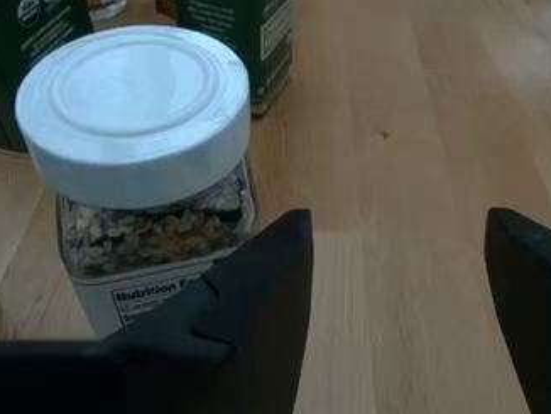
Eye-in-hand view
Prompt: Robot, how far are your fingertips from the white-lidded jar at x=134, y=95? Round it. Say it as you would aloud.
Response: six centimetres

